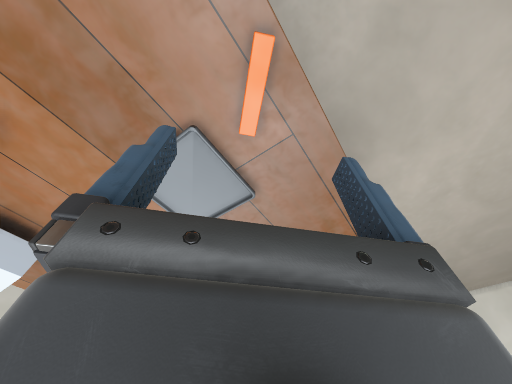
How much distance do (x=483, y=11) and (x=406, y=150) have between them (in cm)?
65.1

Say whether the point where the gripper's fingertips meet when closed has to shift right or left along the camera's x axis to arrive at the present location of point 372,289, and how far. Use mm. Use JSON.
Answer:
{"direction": "right", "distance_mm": 28}

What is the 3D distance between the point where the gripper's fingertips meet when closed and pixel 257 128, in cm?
20.8

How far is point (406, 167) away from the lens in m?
1.41

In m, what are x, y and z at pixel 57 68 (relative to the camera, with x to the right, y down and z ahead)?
(-0.264, -0.164, 0.292)

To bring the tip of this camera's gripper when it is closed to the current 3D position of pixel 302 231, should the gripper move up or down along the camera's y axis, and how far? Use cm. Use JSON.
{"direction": "down", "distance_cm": 3.8}

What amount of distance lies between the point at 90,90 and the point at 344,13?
1.06 m

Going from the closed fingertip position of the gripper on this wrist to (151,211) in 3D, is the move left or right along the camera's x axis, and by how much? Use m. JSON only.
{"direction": "left", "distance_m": 0.033}

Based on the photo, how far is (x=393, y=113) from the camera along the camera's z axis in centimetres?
118.9

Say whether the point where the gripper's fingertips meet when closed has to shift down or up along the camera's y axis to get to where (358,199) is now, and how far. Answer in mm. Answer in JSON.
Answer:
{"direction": "down", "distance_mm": 29}

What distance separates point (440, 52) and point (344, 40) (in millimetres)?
457

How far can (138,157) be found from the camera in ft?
0.34

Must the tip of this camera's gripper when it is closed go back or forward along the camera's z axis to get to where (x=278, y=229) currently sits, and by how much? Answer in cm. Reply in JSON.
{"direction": "back", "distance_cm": 8.3}

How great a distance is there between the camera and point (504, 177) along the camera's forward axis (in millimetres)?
1456

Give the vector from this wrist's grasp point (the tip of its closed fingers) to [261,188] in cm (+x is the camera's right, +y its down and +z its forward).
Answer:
(0.8, 1.9, 26.9)

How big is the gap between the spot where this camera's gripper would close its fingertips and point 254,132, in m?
0.20

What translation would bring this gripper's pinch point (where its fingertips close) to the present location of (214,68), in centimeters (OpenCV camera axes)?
(-5.8, -13.9, 14.2)

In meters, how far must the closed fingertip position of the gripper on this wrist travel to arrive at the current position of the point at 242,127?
0.20

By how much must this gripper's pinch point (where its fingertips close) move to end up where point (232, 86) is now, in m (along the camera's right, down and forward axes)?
(-0.036, -0.122, 0.156)

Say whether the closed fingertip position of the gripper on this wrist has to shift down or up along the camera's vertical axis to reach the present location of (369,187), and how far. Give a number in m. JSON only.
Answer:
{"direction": "down", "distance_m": 0.023}
